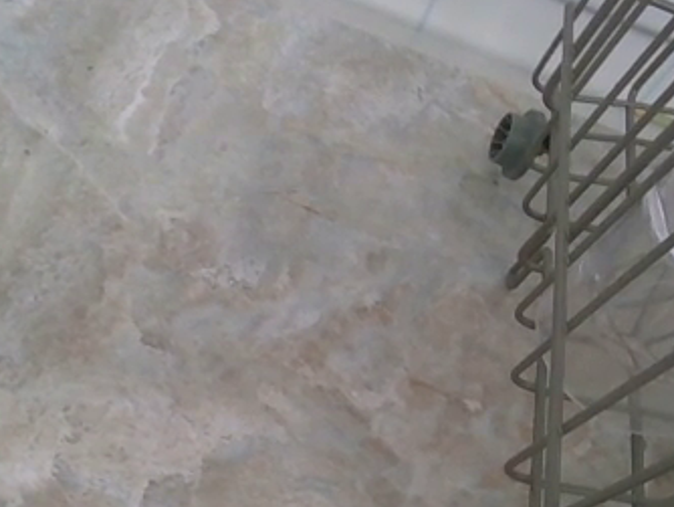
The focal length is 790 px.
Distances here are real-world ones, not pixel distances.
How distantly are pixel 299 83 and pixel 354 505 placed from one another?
0.224m

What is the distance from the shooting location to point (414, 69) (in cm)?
45.7

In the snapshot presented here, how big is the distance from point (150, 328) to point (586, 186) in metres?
0.220

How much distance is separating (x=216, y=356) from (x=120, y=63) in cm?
16.5

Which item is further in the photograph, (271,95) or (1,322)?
(271,95)

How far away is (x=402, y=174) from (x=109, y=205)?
0.485 feet

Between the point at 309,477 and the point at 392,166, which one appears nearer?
the point at 309,477

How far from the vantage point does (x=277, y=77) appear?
422 mm

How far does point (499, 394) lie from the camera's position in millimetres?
353

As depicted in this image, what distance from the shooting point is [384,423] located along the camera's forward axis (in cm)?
32.9

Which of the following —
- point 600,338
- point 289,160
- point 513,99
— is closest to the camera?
point 600,338

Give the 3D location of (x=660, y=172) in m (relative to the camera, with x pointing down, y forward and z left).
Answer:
(-0.025, 0.255, -0.102)

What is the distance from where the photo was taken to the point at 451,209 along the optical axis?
0.406 m

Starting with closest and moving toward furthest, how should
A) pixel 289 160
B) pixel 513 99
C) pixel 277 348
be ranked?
pixel 277 348
pixel 289 160
pixel 513 99

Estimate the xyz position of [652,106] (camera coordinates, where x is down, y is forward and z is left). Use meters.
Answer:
(-0.085, 0.476, -0.184)

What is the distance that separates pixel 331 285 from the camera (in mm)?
359

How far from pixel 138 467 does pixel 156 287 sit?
3.11 inches

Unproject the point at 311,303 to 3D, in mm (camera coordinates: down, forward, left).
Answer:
(23, 351, 11)

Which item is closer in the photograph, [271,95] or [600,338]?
[600,338]

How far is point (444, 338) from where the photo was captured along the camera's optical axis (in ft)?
1.186

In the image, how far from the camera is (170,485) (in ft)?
0.945

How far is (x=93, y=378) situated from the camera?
30.3 cm

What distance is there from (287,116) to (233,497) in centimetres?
19.9
